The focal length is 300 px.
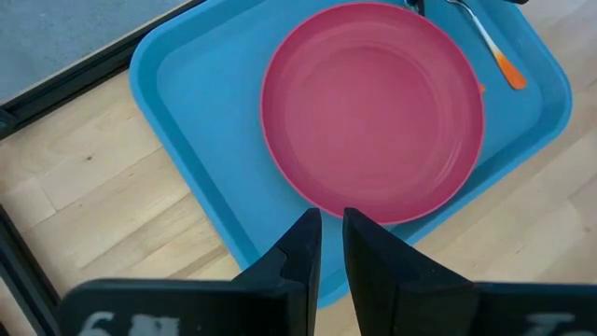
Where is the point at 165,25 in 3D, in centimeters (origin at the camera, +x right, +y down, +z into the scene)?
(-14.3, -15.3, 31.5)

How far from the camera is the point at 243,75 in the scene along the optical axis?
1.123ft

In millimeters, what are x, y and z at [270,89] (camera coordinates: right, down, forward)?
(-32, -87, 321)

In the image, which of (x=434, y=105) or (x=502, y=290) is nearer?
(x=502, y=290)

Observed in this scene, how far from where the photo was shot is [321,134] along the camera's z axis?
0.335m

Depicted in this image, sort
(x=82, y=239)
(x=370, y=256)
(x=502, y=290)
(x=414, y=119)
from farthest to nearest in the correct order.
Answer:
(x=414, y=119)
(x=82, y=239)
(x=370, y=256)
(x=502, y=290)

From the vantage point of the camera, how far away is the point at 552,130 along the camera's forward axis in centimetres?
35.6

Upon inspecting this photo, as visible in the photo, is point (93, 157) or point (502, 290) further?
point (93, 157)

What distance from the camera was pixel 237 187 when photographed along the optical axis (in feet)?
1.064

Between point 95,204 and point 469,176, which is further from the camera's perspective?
point 469,176

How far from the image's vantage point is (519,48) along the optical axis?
384 mm

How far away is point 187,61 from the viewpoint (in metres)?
0.337

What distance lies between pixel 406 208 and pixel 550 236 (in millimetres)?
202

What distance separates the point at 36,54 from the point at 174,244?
0.247 metres

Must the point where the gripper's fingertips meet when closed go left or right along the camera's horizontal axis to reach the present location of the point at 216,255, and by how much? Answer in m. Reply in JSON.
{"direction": "left", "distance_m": 0.098}

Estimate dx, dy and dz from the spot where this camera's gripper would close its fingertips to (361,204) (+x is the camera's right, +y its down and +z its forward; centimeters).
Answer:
(5.4, 1.7, 21.2)

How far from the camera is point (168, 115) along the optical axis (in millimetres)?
323

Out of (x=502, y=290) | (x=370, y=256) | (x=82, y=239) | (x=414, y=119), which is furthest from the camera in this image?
(x=414, y=119)

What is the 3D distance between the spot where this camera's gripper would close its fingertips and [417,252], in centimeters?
4.1

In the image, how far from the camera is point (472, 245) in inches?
13.89

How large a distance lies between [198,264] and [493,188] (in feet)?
1.164

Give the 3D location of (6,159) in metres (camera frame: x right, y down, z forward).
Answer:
(-0.295, -0.012, 0.300)

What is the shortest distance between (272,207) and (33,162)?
24.7cm

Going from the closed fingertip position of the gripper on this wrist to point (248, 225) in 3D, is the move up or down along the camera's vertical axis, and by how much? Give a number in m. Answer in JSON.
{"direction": "down", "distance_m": 0.038}

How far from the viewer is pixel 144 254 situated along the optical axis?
0.305 meters

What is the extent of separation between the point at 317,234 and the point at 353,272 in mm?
17

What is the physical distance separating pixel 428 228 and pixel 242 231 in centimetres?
20.0
